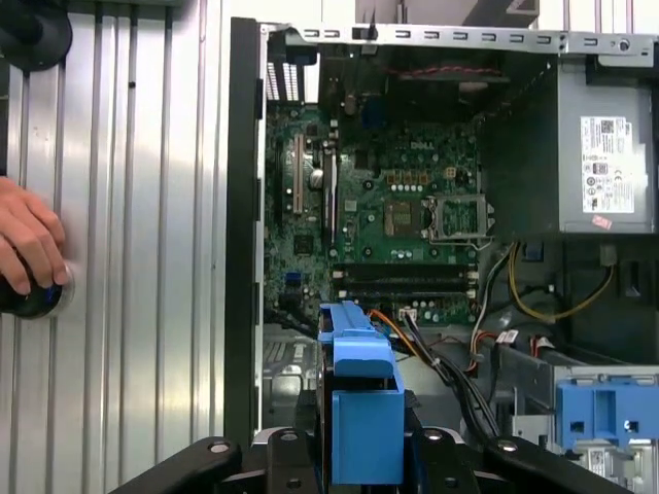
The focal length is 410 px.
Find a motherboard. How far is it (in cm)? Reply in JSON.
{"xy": [378, 220], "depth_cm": 45.8}
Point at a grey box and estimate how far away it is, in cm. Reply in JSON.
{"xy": [531, 156], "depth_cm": 36.1}
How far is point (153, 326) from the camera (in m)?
0.462
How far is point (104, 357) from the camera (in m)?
0.459
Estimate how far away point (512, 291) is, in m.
0.433
